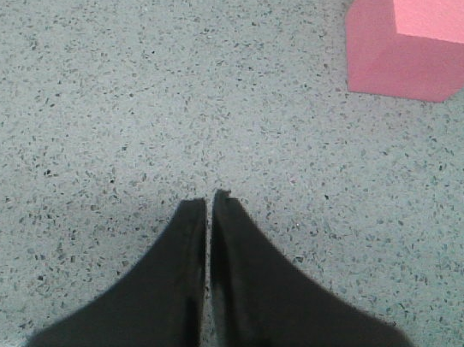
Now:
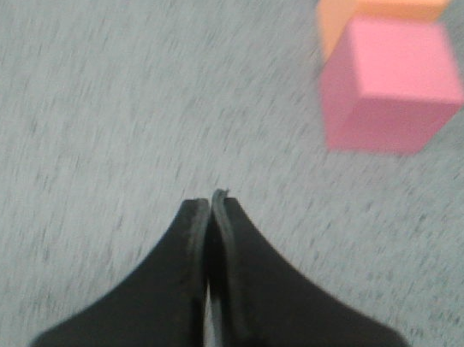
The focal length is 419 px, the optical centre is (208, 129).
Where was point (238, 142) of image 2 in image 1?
[253, 77]
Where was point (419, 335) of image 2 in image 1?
[426, 283]
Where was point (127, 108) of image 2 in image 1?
[136, 33]
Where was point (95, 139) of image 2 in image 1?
[101, 63]
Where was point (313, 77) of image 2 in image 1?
[339, 14]
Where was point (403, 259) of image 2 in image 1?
[417, 207]
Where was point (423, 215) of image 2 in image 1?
[442, 165]
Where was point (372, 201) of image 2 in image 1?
[390, 147]
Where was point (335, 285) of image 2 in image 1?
[343, 228]
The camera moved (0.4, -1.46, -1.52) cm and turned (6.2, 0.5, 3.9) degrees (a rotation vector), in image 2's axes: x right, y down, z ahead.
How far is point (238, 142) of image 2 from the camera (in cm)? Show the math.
Same point in image 1: (253, 77)
Lens distortion: small
Corrected for the turn = (253, 77) rotated by (-6.2, -0.5, -3.9) degrees = (247, 120)
Shift in y = 120 - 142 = -22 px
Pixels from centre = 120 - 129 = -9 px
Depth = (focal length * move down - pixels from centre * move ahead) / shift = (419 * (-1.46) - (-9) * (-1.52)) / (-22) = (-611.74 - 13.68) / (-22) = -625.42 / (-22) = 28.4 cm
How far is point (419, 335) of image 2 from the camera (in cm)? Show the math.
Same point in image 1: (426, 283)
Lens distortion: small
Corrected for the turn = (426, 283) rotated by (-6.2, -0.5, -3.9) degrees = (443, 320)
Shift in x = 443 - 419 = 24 px
Pixels from centre = 443 - 208 = 235 px
Depth = (focal length * move right - pixels from centre * move ahead) / shift = (419 * 0.4 - 235 * (-1.52)) / 24 = (167.6 - (-357.2)) / 24 = 524.8 / 24 = 21.9 cm
